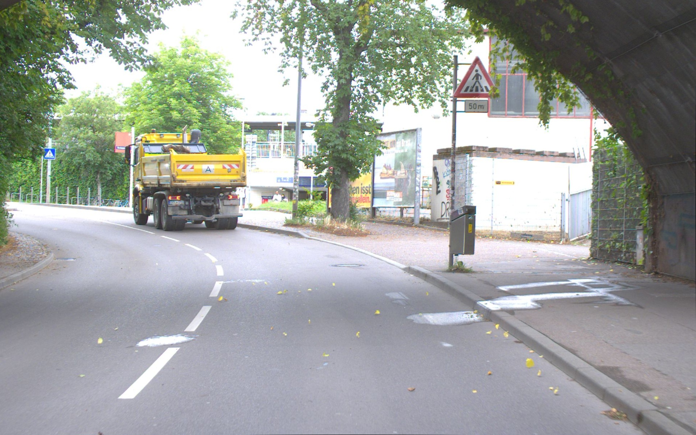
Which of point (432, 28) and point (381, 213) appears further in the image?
point (381, 213)

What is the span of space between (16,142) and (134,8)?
4.33 meters

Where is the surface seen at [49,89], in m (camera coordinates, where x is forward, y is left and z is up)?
(33.32, 7.95, 3.29)

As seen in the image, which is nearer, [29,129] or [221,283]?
[221,283]

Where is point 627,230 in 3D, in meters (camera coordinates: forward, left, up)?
(24.19, -5.49, -0.34)

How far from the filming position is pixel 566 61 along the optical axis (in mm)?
20276

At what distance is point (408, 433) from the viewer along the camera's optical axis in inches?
318

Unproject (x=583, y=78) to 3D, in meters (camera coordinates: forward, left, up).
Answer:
(20.14, -3.86, 2.17)

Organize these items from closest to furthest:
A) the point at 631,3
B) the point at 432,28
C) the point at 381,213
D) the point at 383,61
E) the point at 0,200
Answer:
the point at 631,3 < the point at 0,200 < the point at 432,28 < the point at 383,61 < the point at 381,213

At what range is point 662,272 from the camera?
21264 mm

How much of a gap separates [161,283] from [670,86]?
9.12 m

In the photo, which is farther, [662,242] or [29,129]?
[29,129]

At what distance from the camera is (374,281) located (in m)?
21.2

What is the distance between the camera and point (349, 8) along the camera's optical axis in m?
37.4

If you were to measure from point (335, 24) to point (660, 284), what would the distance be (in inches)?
750

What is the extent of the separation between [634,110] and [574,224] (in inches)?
697

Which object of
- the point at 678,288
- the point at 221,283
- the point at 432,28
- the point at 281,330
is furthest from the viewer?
the point at 432,28

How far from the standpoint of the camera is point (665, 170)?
20.4 meters

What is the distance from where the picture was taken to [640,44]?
54.2 feet

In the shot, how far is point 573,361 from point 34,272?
14.8m

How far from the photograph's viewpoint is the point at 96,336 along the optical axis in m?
13.4

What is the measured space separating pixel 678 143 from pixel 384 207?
26.6 metres

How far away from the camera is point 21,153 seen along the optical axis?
103 feet
